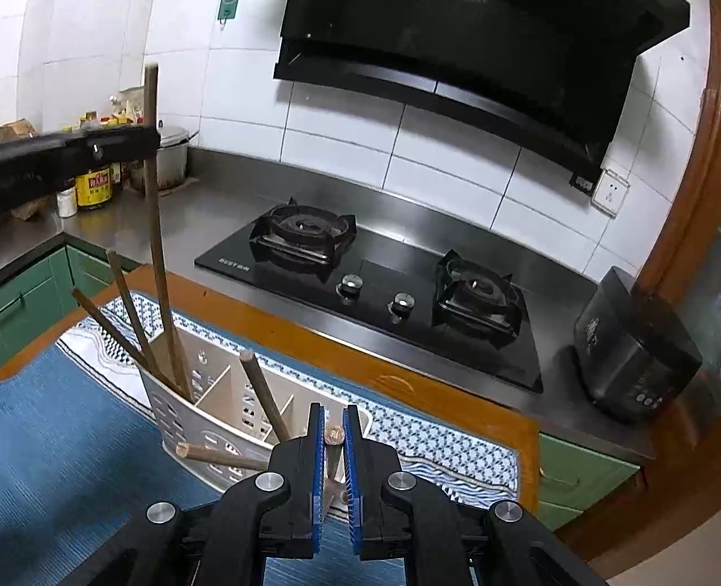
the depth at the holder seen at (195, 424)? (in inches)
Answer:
Roughly 9.1in.
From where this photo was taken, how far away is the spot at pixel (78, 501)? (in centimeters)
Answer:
I'd estimate 21.5cm.
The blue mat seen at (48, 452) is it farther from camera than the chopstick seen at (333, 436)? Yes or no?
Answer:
yes
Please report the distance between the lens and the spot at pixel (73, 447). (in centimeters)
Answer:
The spot at pixel (73, 447) sits about 25.9cm away.
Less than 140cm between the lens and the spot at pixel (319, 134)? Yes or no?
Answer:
yes
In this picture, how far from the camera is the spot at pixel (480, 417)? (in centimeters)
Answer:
Somewhere near 47.8cm.
